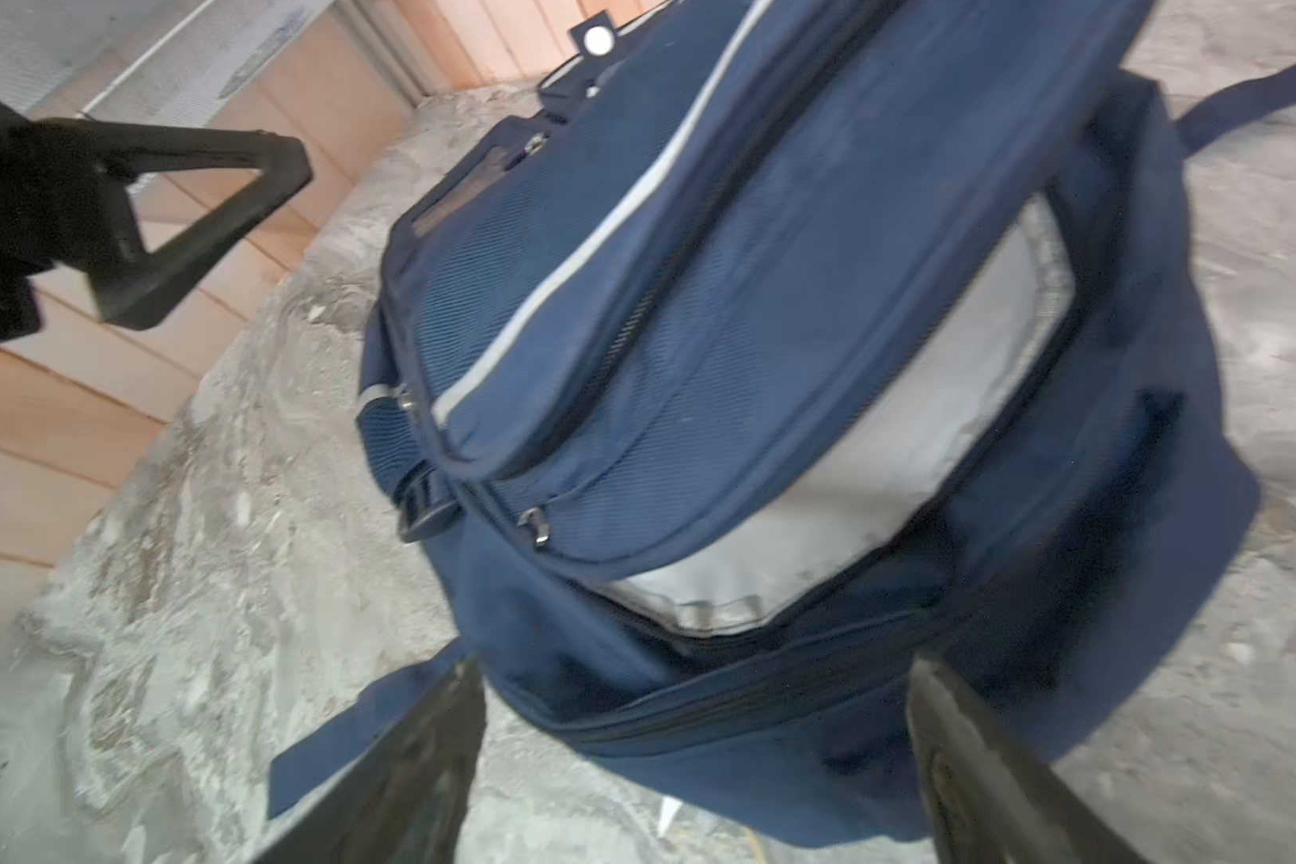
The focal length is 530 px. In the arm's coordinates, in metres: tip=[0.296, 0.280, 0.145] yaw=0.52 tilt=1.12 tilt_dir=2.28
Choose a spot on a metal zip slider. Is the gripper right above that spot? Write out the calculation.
Metal zip slider: at (533, 519)
Where the gripper would land: (774, 713)
Offset right in the image ≈ -0.055 m
Offset up in the image ≈ 0.043 m
Image right, in the arm's axes = (cos(yaw), sin(yaw)) = (cos(0.52), sin(0.52)) = (0.868, 0.497)
Image up, in the arm's axes = (-sin(yaw), cos(yaw)) = (-0.497, 0.868)
Move = offset right · image right + offset up · image up = -0.055 · (0.868, 0.497) + 0.043 · (-0.497, 0.868) = (-0.069, 0.010) m
New position = tip + move = (0.296, 0.280) + (-0.069, 0.010) = (0.227, 0.290) m
Length of the move = √((-0.069)² + 0.010²) = 0.070 m
Lined up (within 0.02 m)? 0.070 ≥ 0.02, so no
